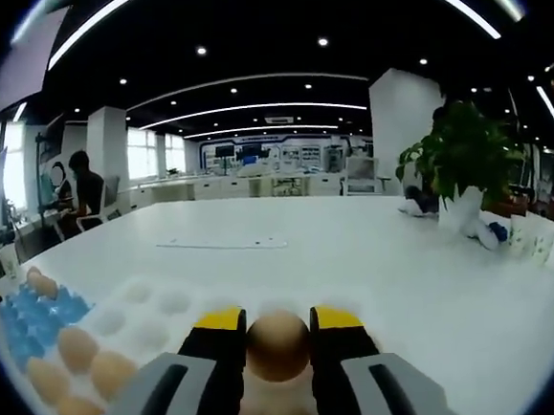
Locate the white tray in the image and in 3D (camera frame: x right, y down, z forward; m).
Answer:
[151,313], at (-0.122, 0.101, 0.148)

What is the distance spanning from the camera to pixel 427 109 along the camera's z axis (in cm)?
235.0

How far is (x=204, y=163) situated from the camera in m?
5.730

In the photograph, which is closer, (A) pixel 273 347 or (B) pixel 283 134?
(A) pixel 273 347

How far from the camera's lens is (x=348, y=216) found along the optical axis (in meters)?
0.578

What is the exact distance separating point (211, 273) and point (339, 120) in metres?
5.910

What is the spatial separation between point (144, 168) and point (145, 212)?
564.2cm

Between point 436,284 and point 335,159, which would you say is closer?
point 436,284

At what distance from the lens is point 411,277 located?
0.237 metres

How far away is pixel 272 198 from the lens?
921 millimetres

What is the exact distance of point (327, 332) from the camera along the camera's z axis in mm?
78

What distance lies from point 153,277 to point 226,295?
16.3cm

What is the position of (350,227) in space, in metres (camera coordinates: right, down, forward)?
(0.185, 0.048, 0.482)

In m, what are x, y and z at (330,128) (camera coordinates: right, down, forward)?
(1.513, -2.252, 5.297)

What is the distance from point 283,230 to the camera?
0.478m

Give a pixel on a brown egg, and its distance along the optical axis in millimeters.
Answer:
[277,347], 85 millimeters

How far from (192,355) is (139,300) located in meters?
0.160

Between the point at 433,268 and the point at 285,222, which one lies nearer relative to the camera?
the point at 433,268

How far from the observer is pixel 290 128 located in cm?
535.5

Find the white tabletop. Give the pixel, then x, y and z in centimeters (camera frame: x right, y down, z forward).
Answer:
(350,254), at (13.1, 8.4, 33.6)
